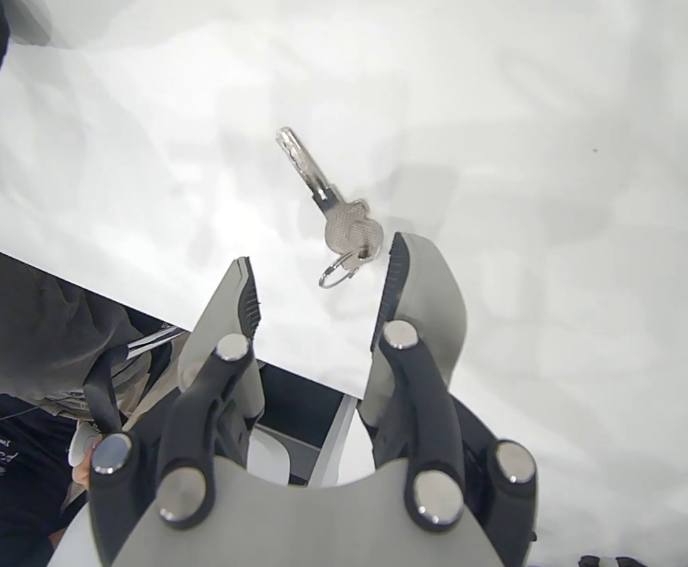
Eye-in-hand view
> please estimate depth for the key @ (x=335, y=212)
0.134 metres
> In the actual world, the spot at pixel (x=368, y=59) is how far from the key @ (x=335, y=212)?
0.056 metres
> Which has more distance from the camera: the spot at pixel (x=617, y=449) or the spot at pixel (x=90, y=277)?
The spot at pixel (x=90, y=277)
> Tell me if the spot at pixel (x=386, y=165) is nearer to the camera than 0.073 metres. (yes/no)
No
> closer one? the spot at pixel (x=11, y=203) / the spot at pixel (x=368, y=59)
The spot at pixel (x=368, y=59)
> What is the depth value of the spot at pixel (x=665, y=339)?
0.125 metres
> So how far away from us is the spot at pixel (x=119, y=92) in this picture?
0.127 metres
